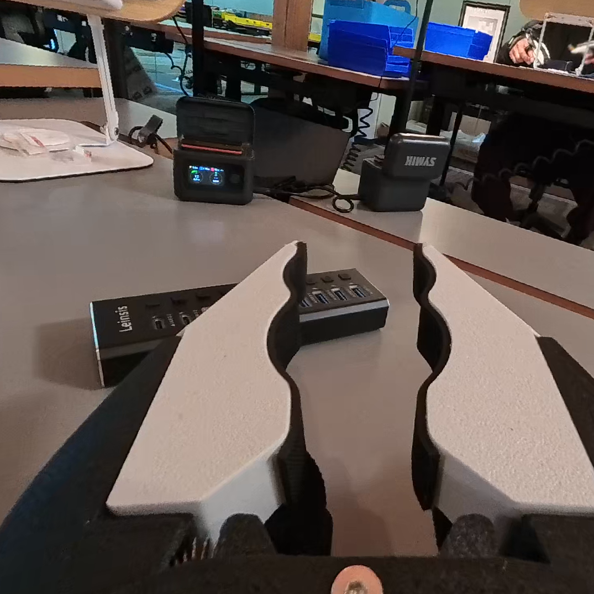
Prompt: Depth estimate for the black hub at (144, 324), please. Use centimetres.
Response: 24.3

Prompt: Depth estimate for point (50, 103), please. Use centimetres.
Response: 76.0

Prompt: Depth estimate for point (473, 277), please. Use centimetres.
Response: 37.8

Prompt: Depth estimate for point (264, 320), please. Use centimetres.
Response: 10.1

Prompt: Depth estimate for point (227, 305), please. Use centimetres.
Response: 10.8

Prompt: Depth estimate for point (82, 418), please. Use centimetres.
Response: 22.0

